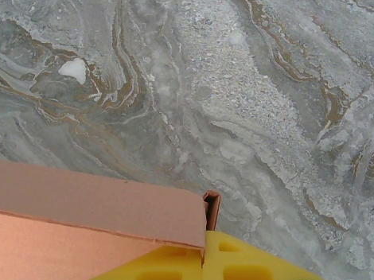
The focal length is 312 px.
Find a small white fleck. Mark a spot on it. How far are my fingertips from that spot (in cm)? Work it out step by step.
Where the fingertips would meet: at (201, 250), depth ≈ 9.3 cm
Small white fleck: at (72, 68), depth ≈ 23.2 cm
Forward = object depth - fingertip depth = 23.2 - 9.3 = 13.9 cm
Right of the fingertips ≈ -9.5 cm
Down from the fingertips ≈ -8.3 cm
Straight-line distance = √(forward² + right² + down²) = √(13.9² + (-9.5)² + (-8.3)²) = 18.8 cm
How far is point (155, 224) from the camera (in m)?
0.086
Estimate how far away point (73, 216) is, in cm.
8.5
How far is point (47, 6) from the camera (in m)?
0.244
